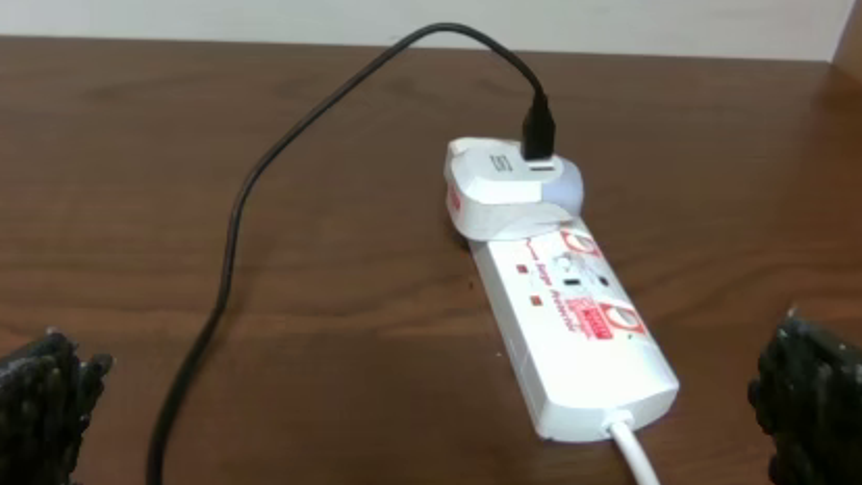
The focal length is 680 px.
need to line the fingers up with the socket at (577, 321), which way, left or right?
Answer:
Right.
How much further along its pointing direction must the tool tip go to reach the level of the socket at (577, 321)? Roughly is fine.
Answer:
17 cm from the fingertips.
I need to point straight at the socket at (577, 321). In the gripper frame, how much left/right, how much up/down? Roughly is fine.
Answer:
It's 8 cm right and 12 cm down.
